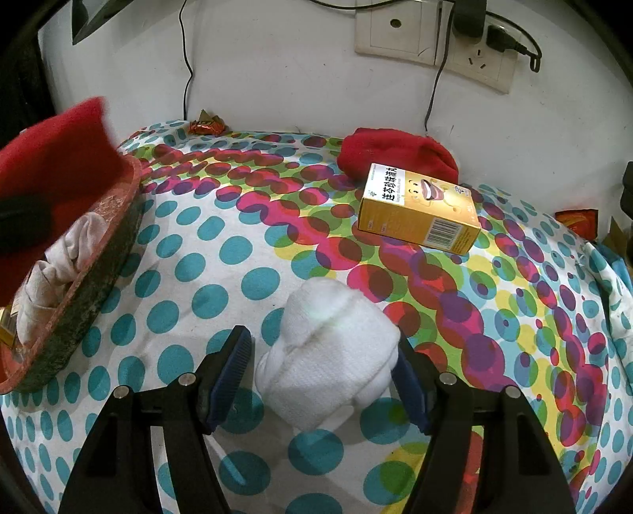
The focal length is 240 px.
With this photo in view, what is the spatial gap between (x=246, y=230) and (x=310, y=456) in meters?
0.148

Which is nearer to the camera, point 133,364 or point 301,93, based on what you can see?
point 133,364

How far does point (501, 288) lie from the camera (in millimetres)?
138

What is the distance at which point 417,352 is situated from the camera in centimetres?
8.9

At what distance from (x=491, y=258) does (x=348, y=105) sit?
0.220 meters

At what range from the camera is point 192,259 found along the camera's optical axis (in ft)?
0.508

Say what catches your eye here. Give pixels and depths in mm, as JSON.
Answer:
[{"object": "yellow box", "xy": [419, 210], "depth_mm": 141}, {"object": "white rolled sock", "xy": [328, 356], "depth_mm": 75}]

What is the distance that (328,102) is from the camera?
23.8 centimetres

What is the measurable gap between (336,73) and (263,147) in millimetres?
123

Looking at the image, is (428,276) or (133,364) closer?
(133,364)

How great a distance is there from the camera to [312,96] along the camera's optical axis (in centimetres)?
23.9

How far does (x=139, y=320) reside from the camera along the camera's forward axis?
124 millimetres

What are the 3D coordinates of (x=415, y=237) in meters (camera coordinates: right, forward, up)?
(0.069, 0.157, 0.021)

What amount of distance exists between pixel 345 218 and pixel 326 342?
119 millimetres

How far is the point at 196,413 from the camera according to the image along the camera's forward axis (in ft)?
0.198

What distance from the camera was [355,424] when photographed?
0.094 metres

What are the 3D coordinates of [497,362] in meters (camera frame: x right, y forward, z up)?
(0.106, 0.106, -0.055)

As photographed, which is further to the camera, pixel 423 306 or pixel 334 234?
pixel 334 234
